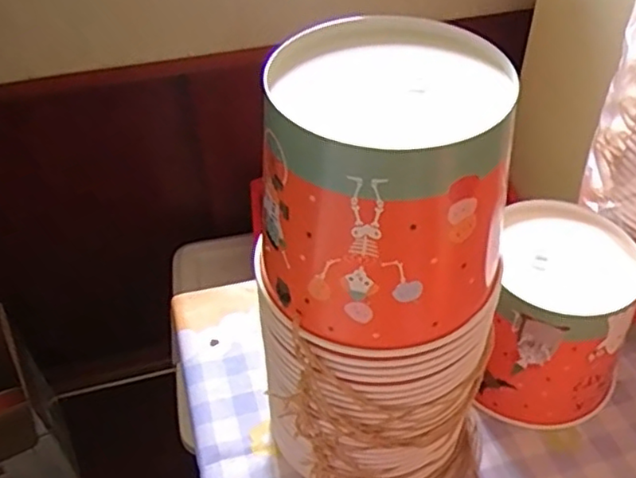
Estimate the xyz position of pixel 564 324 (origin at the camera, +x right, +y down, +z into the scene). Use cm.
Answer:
(18.9, 6.5, 47.8)

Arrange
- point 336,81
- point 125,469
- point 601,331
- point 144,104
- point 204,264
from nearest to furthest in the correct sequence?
point 336,81 < point 601,331 < point 144,104 < point 204,264 < point 125,469

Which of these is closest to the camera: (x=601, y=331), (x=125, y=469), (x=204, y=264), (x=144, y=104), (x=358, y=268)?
(x=358, y=268)

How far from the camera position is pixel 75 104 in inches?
39.04

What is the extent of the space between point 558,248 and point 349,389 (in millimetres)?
248

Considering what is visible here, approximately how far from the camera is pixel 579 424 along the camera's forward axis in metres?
0.555

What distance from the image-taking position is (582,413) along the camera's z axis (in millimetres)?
554

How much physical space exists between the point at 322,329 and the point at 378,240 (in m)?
0.078

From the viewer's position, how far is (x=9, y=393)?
48.05 inches

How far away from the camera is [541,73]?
1.129m

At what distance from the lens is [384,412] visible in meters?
0.411

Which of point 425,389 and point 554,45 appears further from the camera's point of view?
point 554,45

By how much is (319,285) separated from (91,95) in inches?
30.35

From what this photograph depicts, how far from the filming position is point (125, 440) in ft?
4.637

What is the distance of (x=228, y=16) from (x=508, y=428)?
98.5cm

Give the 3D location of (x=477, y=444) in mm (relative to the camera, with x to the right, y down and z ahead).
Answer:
(137, 177, 537)

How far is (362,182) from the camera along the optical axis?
0.984ft

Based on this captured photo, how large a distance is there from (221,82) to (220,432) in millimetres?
692

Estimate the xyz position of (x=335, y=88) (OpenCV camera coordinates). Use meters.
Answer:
(0.010, -0.087, 0.369)

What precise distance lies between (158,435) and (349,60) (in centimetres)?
123.9

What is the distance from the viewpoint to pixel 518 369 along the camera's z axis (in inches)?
20.41

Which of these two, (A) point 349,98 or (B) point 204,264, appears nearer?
(A) point 349,98

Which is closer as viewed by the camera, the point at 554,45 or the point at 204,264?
the point at 554,45
